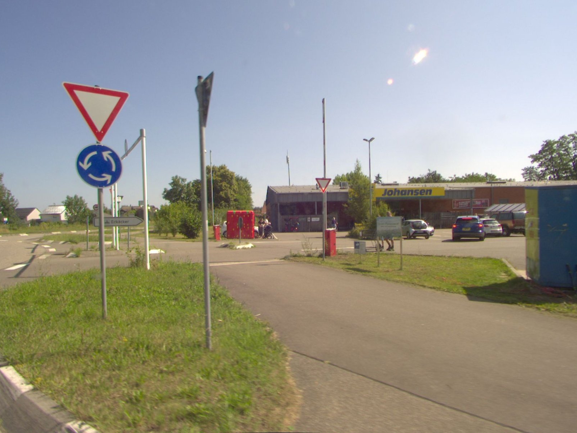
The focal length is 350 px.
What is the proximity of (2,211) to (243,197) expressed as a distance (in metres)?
40.9

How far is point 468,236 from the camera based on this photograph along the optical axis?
74.6 feet

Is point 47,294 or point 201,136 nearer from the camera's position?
point 201,136

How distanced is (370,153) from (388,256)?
60.1 ft

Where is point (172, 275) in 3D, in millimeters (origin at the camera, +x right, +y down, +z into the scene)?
(-3067, 1496, 9188)

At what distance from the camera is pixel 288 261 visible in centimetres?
1305

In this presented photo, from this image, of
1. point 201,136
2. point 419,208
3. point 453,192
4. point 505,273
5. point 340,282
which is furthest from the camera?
point 419,208

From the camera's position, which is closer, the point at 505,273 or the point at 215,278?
the point at 215,278

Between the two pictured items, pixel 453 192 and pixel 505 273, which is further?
pixel 453 192

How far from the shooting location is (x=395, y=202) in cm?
5154

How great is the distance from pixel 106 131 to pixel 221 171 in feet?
220

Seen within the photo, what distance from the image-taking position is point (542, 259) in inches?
297

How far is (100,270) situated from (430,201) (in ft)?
156

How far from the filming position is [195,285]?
744 centimetres

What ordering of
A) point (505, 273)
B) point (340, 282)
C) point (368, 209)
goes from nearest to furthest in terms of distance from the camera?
1. point (340, 282)
2. point (505, 273)
3. point (368, 209)

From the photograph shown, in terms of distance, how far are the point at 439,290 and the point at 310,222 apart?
113 feet

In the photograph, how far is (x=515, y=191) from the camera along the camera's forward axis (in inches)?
2005

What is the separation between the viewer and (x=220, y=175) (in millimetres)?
68716

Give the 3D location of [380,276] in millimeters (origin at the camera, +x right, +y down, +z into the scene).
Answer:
(2466, 1550, 9566)

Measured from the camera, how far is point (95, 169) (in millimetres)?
4780

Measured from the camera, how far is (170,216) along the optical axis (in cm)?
3835

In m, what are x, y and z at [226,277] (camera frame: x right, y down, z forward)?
(-1.68, 1.59, 9.51)

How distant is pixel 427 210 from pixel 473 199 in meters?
6.74
